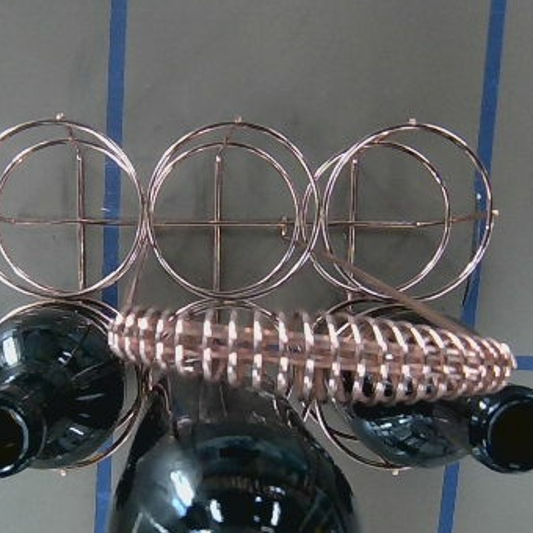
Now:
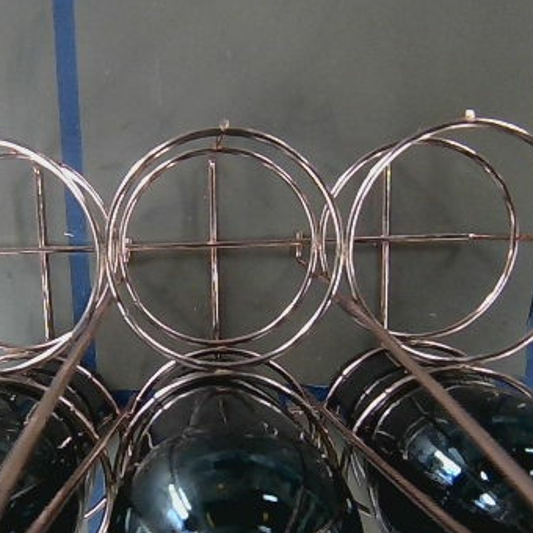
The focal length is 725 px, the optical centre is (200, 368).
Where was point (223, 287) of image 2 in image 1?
[223, 258]
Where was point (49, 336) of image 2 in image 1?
[83, 287]
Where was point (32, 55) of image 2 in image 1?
[88, 66]
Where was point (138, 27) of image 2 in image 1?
[173, 52]
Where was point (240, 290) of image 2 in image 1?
[237, 263]
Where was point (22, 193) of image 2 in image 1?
[69, 176]
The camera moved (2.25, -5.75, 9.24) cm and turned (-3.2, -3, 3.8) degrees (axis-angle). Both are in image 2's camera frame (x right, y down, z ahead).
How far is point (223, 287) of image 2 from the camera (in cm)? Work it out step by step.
Same point in image 1: (223, 258)
Lens distortion: small
Corrected for the turn = (223, 258) rotated by (3.2, 3, -3.8) degrees = (253, 213)
Disparity in y = 213 - 287 = -74 px
Pixels from centre = 213 - 368 = -155 px
Depth = (focal length * move down - pixels from centre * move ahead) / disparity = (725 * (-5.75) - (-155) * 9.24) / (-74) = (-4168.75 - (-1432.2)) / (-74) = -2736.55 / (-74) = 37.0 cm
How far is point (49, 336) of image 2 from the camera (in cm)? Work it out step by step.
Same point in image 1: (83, 287)
Lens distortion: small
Corrected for the turn = (83, 287) rotated by (3.2, 3, -3.8) degrees = (114, 253)
Disparity in y = 253 - 336 = -83 px
Pixels from centre = 253 - 368 = -115 px
Depth = (focal length * move down - pixels from centre * move ahead) / disparity = (725 * (-5.75) - (-115) * 9.24) / (-83) = (-4168.75 - (-1062.6)) / (-83) = -3106.15 / (-83) = 37.4 cm
